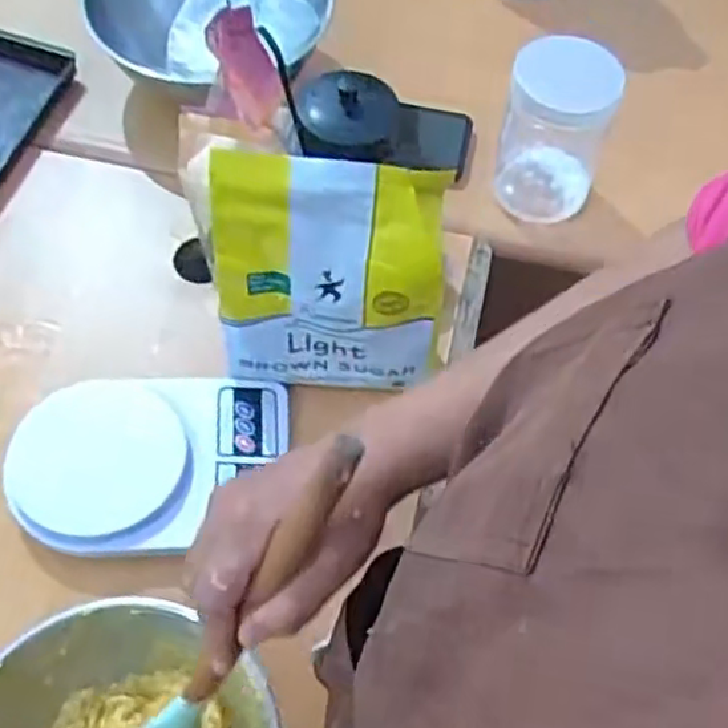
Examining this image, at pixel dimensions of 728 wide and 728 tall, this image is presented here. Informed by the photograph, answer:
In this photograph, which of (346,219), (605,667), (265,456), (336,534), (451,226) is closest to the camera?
(605,667)

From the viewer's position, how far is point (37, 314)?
0.73 meters

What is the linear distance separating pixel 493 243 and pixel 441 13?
1.103 feet

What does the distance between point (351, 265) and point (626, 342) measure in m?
0.36

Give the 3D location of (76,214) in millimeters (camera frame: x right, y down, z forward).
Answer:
(-247, -127, 783)

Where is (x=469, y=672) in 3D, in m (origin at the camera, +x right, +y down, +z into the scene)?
(0.030, 0.089, 0.246)

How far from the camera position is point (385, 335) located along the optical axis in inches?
25.71

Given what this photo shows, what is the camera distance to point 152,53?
86.9cm

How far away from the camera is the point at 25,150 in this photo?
836 mm

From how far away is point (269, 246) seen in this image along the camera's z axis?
603mm

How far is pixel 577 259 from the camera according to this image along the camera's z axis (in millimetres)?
800

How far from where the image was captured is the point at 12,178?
81.4 centimetres

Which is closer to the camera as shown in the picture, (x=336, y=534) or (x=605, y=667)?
(x=605, y=667)

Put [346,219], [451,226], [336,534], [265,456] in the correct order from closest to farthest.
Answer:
[336,534], [346,219], [265,456], [451,226]

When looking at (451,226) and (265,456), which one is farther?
(451,226)

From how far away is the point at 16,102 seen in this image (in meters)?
0.87

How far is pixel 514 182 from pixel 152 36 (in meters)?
0.36

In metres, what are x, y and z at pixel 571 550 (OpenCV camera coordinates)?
(0.055, 0.049, 0.226)

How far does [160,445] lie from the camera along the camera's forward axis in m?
0.64

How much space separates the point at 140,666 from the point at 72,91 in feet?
1.88

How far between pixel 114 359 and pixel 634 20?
0.66m

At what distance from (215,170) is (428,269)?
15.1cm
